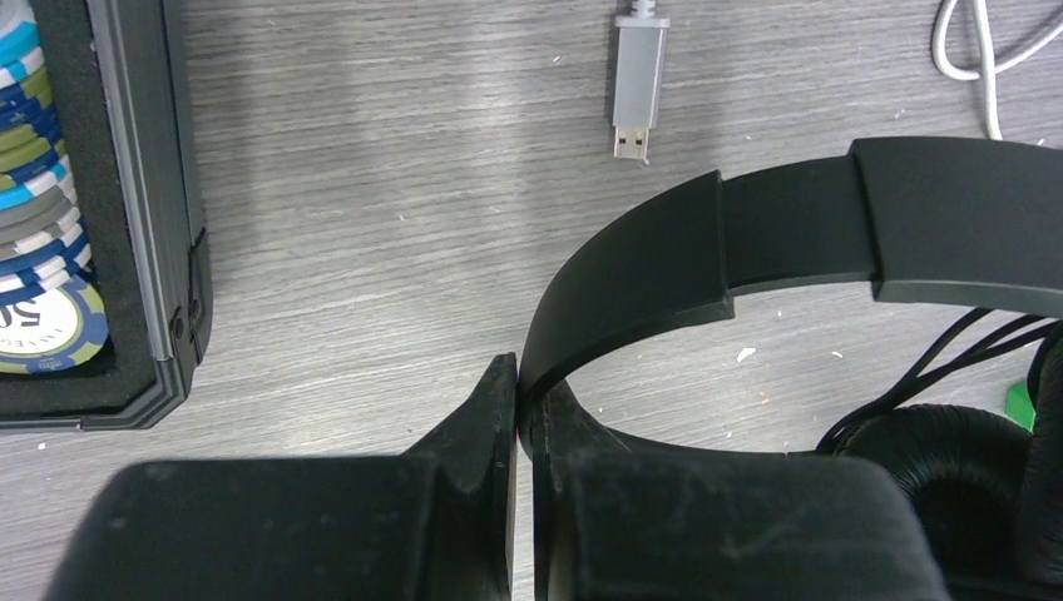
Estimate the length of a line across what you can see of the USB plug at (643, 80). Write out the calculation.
Actual span: about 1.5 cm
Opposite edges: (615, 79), (660, 81)
Span in pixels = sqrt((660 - 615)^2 + (81 - 79)^2) = 45 px
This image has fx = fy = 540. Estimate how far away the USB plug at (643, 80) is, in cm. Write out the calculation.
Distance from the camera = focal length * actual span / span in pixels = 540 * 1.5 / 45 = 18.0 cm
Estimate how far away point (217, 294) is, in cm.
19.6
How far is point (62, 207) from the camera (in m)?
0.119
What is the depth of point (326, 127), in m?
0.175
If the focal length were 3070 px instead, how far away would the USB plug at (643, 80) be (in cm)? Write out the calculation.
Distance from the camera = focal length * actual span / span in pixels = 3070 * 1.5 / 45 = 102.3 cm
